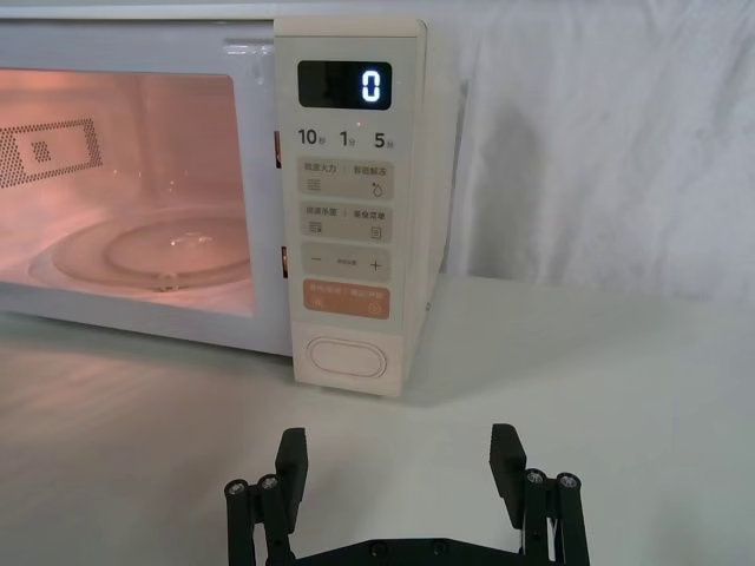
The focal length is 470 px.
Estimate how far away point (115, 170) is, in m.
0.585
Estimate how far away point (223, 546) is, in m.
0.241
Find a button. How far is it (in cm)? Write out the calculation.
Position in the image: (334, 354)
Endpoints: (309, 351), (386, 363)
Size in pixels = √((386 - 309)² + (363 - 351)²) = 78 px
True size ≈ 5.5 cm
Depth = focal length · true size / size in pixels = 470 · 5.5 / 78 = 33.1 cm
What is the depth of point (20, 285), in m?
0.408
